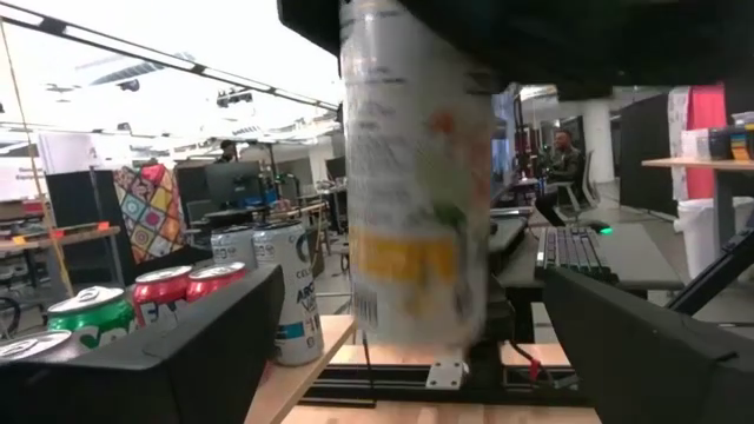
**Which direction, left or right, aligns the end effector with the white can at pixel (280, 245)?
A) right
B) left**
B

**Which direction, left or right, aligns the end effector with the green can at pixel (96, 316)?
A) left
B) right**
A

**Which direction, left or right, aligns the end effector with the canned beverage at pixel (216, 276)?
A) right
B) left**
B

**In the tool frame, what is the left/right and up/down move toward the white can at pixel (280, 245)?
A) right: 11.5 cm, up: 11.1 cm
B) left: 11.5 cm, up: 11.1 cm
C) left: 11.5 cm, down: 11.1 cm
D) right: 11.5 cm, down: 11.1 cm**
C

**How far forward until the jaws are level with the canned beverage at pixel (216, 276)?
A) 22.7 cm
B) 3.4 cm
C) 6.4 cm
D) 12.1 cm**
A

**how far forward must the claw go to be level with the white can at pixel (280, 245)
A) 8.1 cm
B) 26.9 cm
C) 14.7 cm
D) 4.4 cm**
B

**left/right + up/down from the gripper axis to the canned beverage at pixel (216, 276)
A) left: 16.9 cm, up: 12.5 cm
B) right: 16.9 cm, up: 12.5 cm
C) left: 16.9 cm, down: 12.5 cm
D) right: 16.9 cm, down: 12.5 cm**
C

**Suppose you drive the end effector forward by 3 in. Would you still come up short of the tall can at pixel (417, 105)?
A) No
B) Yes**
A

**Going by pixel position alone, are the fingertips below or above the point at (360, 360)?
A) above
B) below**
A

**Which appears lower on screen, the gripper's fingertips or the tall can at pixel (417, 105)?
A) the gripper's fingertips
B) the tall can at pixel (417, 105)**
A

